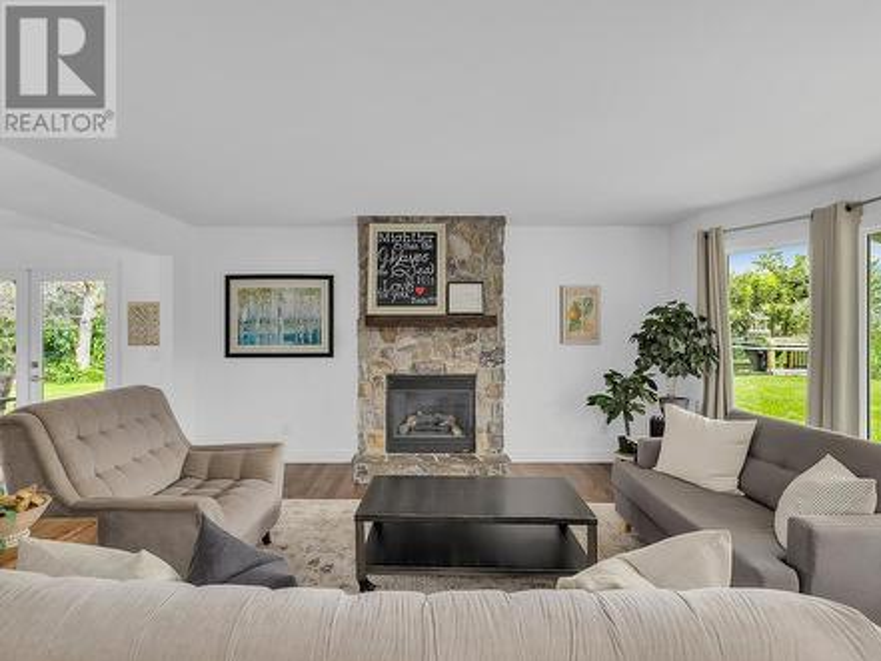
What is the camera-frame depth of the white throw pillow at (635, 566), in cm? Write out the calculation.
Opposite edges: (558, 579), (731, 566)
True size parallel to the image plane ≈ 37.3 cm
Size in the image = √((731 − 558)² + (579 − 566)²) = 173 px
Focal length ≈ 550 px
Distance from the camera = focal length × true size ÷ size in the image = 550 × 37.3 ÷ 173 = 118.6 cm
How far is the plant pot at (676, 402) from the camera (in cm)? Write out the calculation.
Opposite edges: (659, 406), (689, 398)
True size parallel to the image plane ≈ 28.6 cm
Size in the image = √((689 − 659)² + (406 − 398)²) = 31 px
Distance from the camera = focal length × true size ÷ size in the image = 550 × 28.6 ÷ 31 = 507.4 cm
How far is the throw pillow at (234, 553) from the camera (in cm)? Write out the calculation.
Opposite edges: (191, 558), (297, 584)
True size parallel to the image plane ≈ 22.9 cm
Size in the image = √((297 − 191)² + (584 − 558)²) = 109 px
Distance from the camera = focal length × true size ÷ size in the image = 550 × 22.9 ÷ 109 = 115.6 cm
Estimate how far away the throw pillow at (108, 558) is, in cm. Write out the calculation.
Opposite edges: (17, 553), (176, 571)
True size parallel to the image plane ≈ 33.0 cm
Size in the image = √((176 − 17)² + (571 − 553)²) = 160 px
Distance from the camera = focal length × true size ÷ size in the image = 550 × 33.0 ÷ 160 = 113.4 cm
